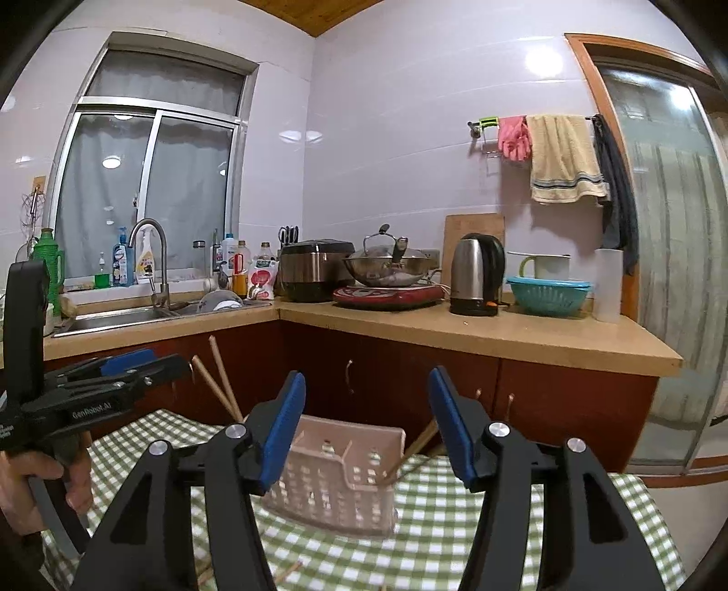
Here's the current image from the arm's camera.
Point (163, 201) appears at a camera distance of 113.0 cm.
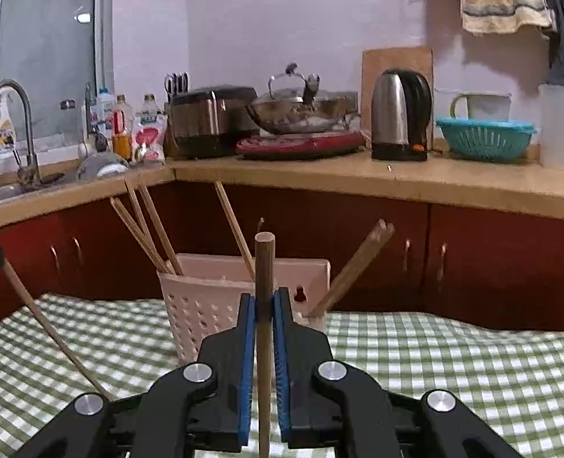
Point (173, 456) appears at a camera distance of 5.3 cm.
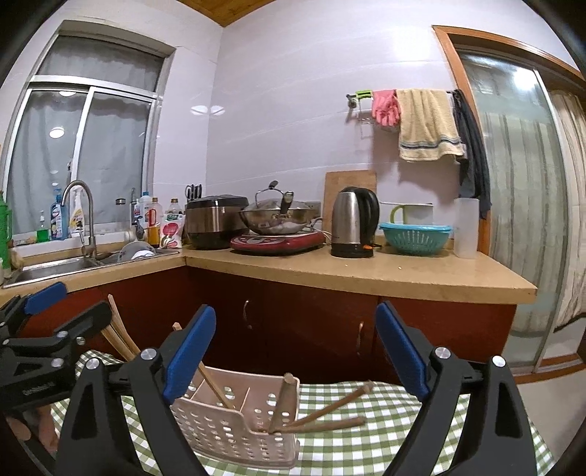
Point (188, 155) appears at a camera distance of 136.9 cm.
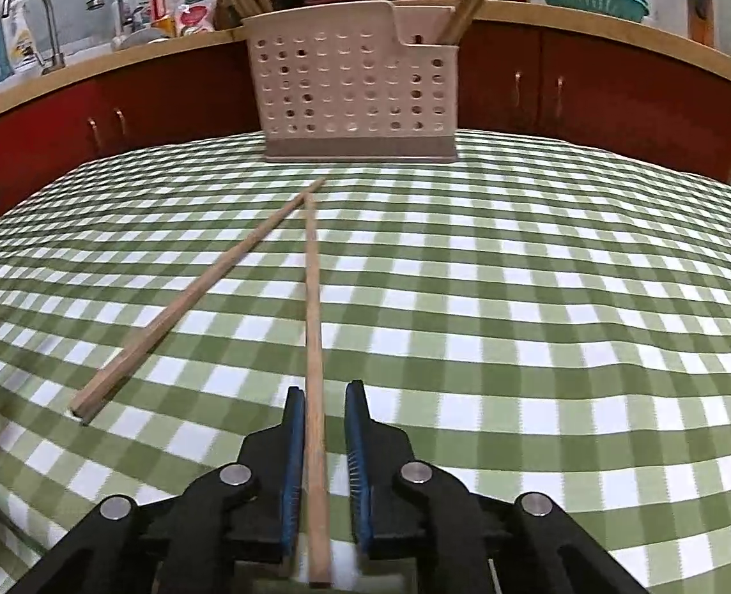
Point (431, 378) appears at a camera distance of 13.8 cm.
